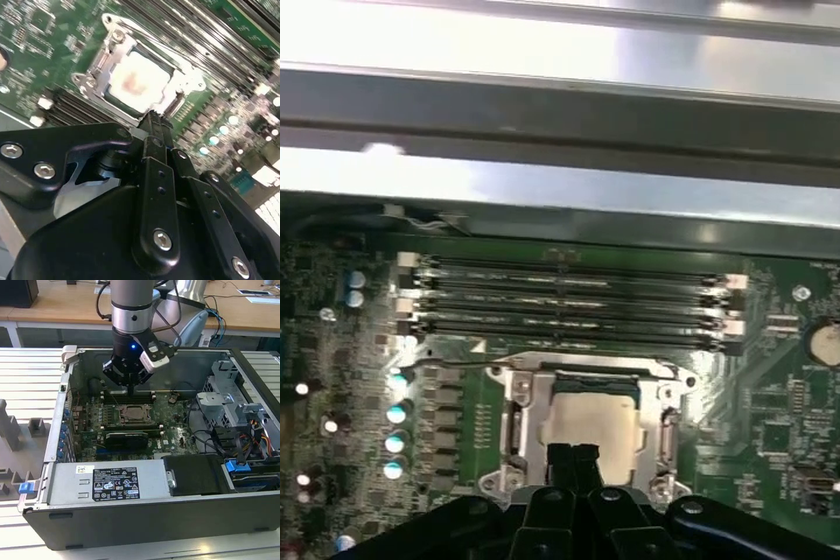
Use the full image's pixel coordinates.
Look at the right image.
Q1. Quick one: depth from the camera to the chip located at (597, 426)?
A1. 21.5 cm.

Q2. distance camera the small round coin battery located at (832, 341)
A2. 22.5 cm.

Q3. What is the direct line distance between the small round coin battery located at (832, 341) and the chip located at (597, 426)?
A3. 12.0 cm.

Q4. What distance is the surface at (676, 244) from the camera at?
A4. 21.4 cm.

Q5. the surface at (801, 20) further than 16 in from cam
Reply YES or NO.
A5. NO.

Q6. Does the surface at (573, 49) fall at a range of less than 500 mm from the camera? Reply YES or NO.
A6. YES.

